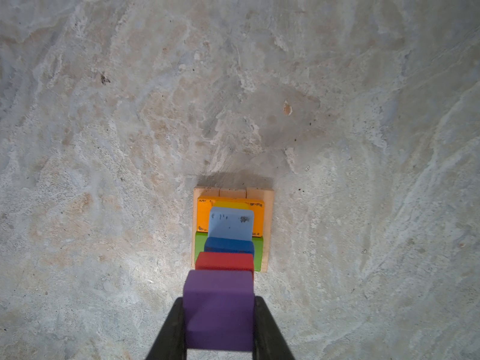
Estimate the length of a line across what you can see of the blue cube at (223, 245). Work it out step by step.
Actual size ≈ 3.0 cm
Edges: (205, 243), (254, 249)
Size in the image = √((254 − 205)² + (249 − 243)²) = 49 px
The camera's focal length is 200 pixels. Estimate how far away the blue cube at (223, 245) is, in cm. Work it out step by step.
Distance from the camera = focal length × actual size / size in the image = 200 × 3.0 / 49 = 12.2 cm
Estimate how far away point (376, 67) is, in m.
0.172
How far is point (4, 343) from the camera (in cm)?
25.9
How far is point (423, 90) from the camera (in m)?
0.172
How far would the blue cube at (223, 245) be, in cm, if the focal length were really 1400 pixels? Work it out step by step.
Distance from the camera = focal length × actual size / size in the image = 1400 × 3.0 / 49 = 85.7 cm
